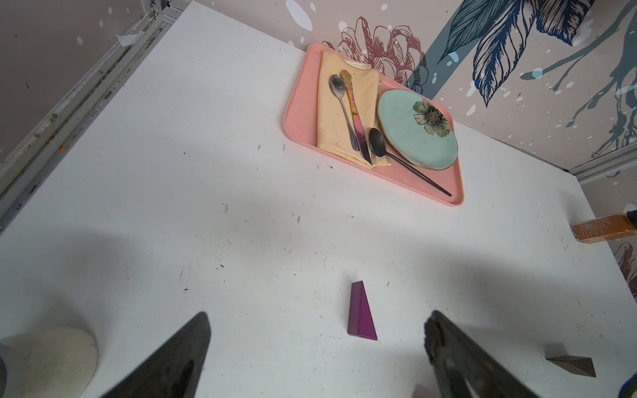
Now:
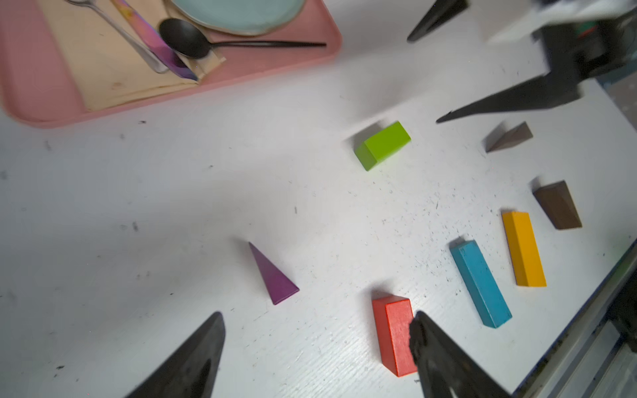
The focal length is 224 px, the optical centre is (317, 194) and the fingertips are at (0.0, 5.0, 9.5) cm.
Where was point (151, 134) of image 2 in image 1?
[331, 176]
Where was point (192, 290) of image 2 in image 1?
[306, 281]
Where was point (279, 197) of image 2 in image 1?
[381, 267]
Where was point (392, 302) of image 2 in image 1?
out of view
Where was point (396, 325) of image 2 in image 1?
out of view
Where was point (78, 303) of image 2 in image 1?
[250, 238]
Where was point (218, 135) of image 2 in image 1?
[366, 202]
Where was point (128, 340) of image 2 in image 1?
[259, 281]
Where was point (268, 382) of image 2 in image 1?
[316, 392]
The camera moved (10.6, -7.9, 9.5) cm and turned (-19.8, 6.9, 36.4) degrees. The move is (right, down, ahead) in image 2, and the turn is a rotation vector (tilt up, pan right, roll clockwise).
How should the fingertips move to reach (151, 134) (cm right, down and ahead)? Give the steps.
Same point in image 1: (331, 176)
Lens distortion: small
Corrected for the turn = (331, 176) rotated by (19.8, -6.9, -36.4) degrees = (265, 101)
Parallax in x = 265 - 151 = 114 px
Pixels from centre = 265 - 317 = -52 px
Depth = (focal length * move right - pixels from centre * move ahead) / parallax = (224 * 10.6 - (-52) * 9.5) / 114 = (2374.4 - (-494)) / 114 = 2868.4 / 114 = 25.2 cm
Right of the camera ≈ -18.7 cm
Down from the camera ≈ -6.3 cm
Offset = (right, down, depth) - fingertips = (-18.7, -6.3, 25.2) - (0.0, 5.0, 9.5) = (-18.7, -11.3, 15.7) cm
Between the fingers? no
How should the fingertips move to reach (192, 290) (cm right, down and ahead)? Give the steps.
Same point in image 1: (306, 281)
Lens distortion: small
Corrected for the turn = (306, 281) rotated by (19.8, -6.9, -36.4) degrees = (309, 203)
Parallax in x = 309 - 192 = 117 px
Pixels from centre = 309 - 317 = -8 px
Depth = (focal length * move right - pixels from centre * move ahead) / parallax = (224 * 10.6 - (-8) * 9.5) / 117 = (2374.4 - (-76)) / 117 = 2450.4 / 117 = 20.9 cm
Right of the camera ≈ -11.7 cm
Down from the camera ≈ 8.4 cm
Offset = (right, down, depth) - fingertips = (-11.7, 8.4, 20.9) - (0.0, 5.0, 9.5) = (-11.7, 3.4, 11.4) cm
Between the fingers? no
